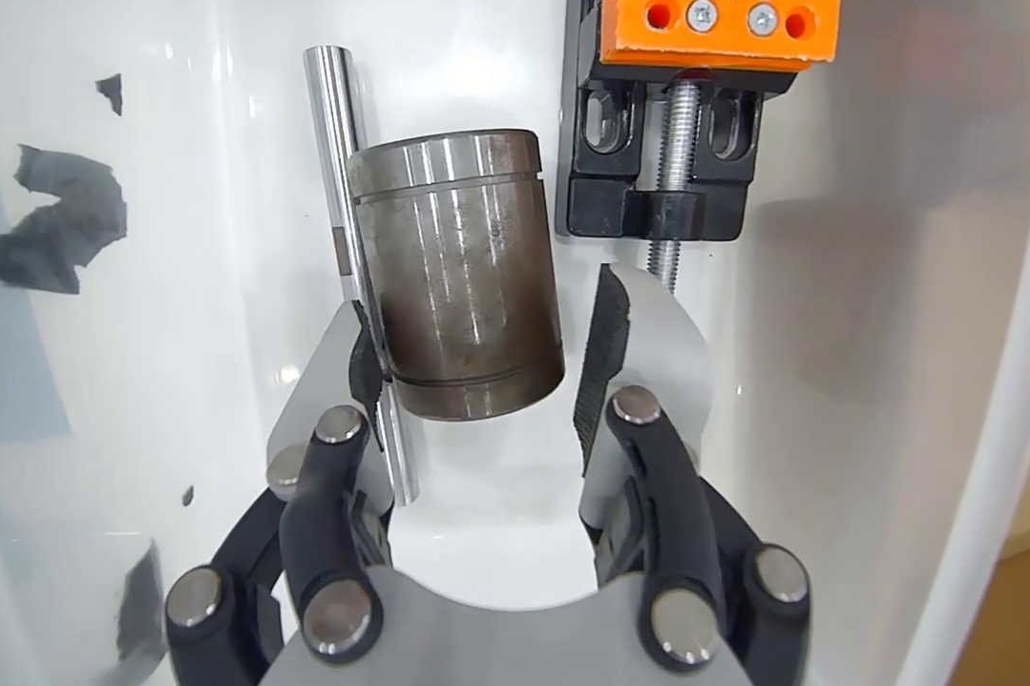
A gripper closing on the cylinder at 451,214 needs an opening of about 5.1 cm.
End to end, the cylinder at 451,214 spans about 7.4 cm.
